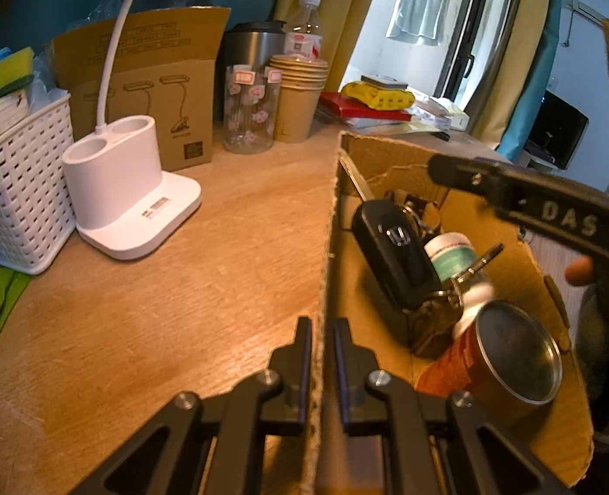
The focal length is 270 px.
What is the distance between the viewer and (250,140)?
0.29 metres

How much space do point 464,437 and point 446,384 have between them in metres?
0.06

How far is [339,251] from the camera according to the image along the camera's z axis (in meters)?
0.20

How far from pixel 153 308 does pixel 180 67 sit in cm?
20.8

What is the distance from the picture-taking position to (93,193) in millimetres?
148

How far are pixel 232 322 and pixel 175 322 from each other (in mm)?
34

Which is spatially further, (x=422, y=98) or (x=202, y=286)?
(x=422, y=98)

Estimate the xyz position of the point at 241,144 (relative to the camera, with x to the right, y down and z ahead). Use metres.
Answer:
(-0.074, -0.120, 0.290)

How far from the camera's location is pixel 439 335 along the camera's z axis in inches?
5.26

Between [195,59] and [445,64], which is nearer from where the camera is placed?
[195,59]

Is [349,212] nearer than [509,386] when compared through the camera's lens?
No

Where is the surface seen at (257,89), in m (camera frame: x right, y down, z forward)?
(-0.051, -0.168, 0.246)

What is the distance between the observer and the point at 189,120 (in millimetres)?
233

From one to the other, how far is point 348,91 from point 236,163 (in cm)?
28.7

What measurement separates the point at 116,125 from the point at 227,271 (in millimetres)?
163

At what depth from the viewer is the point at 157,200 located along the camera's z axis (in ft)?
0.65

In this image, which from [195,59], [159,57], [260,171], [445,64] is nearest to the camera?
[159,57]

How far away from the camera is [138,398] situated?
10.3 centimetres

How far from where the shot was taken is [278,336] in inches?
5.72

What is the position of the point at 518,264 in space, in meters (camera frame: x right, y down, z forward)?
(0.133, 0.009, 0.128)

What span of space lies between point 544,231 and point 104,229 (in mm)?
254

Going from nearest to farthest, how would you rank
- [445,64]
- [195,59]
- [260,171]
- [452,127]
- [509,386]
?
1. [509,386]
2. [195,59]
3. [260,171]
4. [452,127]
5. [445,64]

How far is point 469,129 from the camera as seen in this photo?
3.143 ft
